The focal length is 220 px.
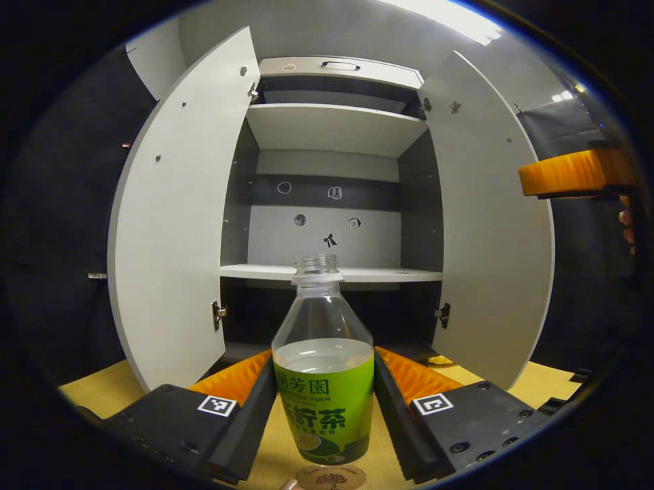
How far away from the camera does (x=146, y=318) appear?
0.167 meters

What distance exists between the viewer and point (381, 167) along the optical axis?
0.707 meters

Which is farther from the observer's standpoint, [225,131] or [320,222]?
[320,222]

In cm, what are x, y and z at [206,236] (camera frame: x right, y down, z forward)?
(-20.3, -1.7, 32.9)

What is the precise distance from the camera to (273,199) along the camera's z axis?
669mm

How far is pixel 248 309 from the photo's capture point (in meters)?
0.617

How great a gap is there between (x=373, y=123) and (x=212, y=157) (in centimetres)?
43.1

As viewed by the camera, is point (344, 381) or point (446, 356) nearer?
point (344, 381)

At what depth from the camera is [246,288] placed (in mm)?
624

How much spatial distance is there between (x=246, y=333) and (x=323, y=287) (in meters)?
0.501

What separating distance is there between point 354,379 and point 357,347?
0.069 ft

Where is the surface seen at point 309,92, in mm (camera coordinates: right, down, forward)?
(-53, -556, 538)

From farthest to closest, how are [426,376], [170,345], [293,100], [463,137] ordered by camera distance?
[293,100], [463,137], [170,345], [426,376]

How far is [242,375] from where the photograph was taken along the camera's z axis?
0.098 meters

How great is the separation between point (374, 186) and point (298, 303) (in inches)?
25.95

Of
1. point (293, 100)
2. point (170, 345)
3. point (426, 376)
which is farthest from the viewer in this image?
point (293, 100)

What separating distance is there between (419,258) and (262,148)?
64.7 centimetres

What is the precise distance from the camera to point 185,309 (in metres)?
0.257

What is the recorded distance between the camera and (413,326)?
1.733 feet

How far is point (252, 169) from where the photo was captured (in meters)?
0.623

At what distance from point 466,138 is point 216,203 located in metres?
0.503

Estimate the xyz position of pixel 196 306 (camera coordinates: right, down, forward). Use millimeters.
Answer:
(-207, 111, 290)

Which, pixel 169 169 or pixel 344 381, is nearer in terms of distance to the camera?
pixel 344 381
